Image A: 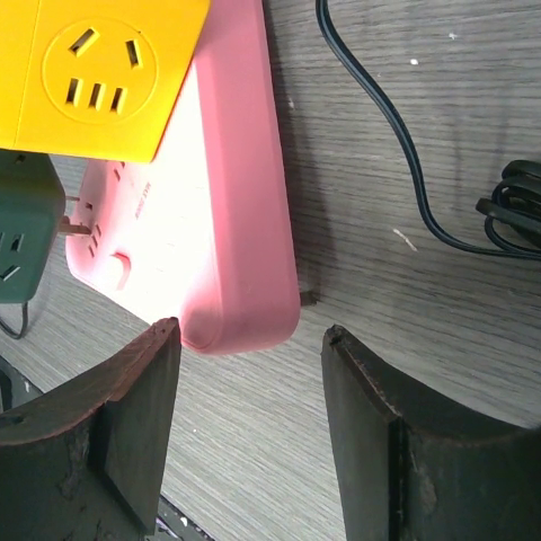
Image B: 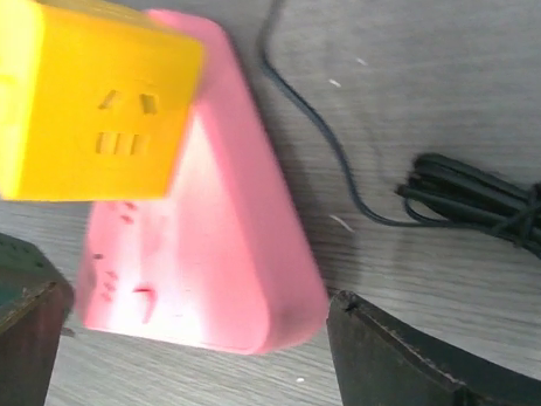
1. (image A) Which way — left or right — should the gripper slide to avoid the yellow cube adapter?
Right
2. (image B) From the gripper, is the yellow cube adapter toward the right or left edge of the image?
Left
